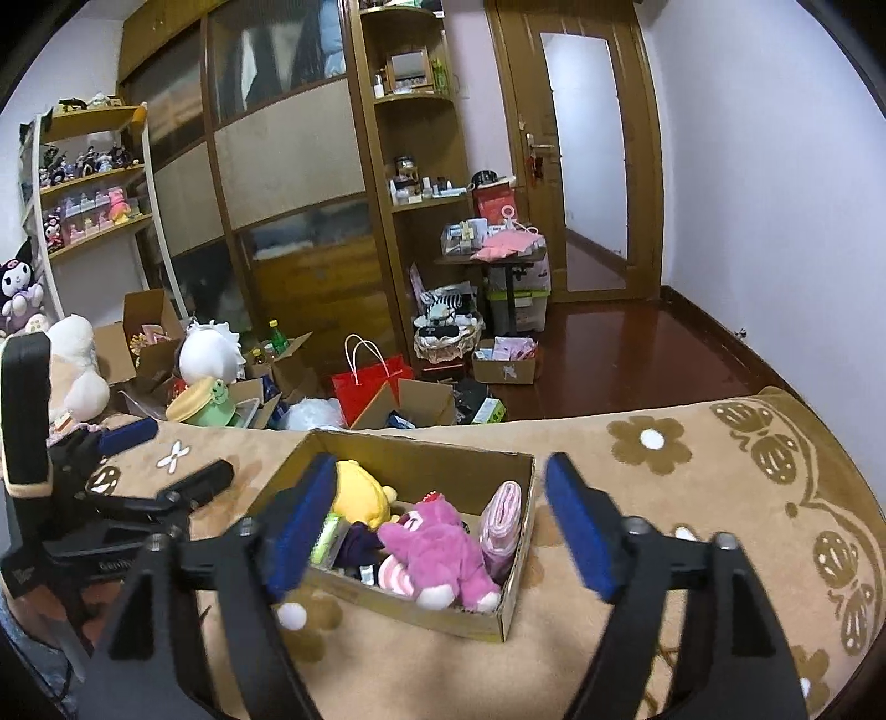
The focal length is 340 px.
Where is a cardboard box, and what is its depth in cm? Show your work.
Pixel: (426, 403)
Edge pixels: (367, 405), (454, 401)
Span in the image = sqrt((454 - 367)^2 + (405 - 401)^2) = 87 px
Real span ≈ 22.7 cm
Depth = focal length * real span / span in the image = 340 * 22.7 / 87 = 88.7 cm
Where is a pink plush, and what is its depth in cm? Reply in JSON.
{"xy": [441, 558], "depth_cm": 19.0}
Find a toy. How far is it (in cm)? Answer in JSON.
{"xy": [361, 501], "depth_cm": 32.8}
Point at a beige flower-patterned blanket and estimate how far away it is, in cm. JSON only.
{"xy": [653, 466], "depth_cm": 35.0}
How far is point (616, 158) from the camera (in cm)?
148.0
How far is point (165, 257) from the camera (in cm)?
118.7
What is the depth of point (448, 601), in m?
0.168
